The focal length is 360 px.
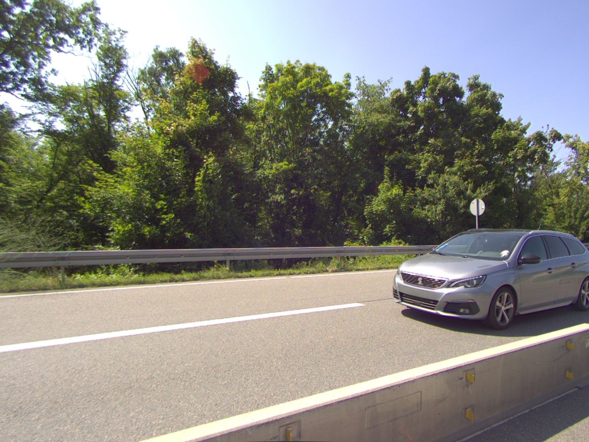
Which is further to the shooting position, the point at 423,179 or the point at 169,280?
the point at 423,179

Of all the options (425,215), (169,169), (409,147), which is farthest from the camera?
(409,147)

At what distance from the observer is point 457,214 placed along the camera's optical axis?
21.3 m

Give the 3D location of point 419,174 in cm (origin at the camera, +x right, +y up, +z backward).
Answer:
(777, 280, -2271)

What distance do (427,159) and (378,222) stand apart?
17.2ft

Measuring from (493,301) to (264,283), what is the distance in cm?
484

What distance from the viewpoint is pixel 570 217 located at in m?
28.1

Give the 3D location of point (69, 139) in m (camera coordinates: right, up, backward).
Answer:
(-14.68, 5.14, -23.60)

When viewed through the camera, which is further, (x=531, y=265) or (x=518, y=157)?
(x=518, y=157)

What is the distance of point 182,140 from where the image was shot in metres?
14.6

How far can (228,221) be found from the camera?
14615mm

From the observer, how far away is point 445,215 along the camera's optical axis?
72.8 ft

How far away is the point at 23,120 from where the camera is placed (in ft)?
68.4

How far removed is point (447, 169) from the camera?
2199 centimetres

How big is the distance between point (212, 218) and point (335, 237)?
42.5ft

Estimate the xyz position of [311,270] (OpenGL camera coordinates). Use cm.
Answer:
(54, -149, -1130)

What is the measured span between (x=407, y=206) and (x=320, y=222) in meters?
6.14

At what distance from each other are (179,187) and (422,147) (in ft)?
56.3

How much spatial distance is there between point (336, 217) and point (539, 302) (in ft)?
73.4

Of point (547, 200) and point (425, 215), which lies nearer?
point (425, 215)

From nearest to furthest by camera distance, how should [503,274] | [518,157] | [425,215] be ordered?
[503,274] → [425,215] → [518,157]

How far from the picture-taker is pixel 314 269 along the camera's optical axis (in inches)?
451

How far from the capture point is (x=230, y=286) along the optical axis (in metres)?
8.38
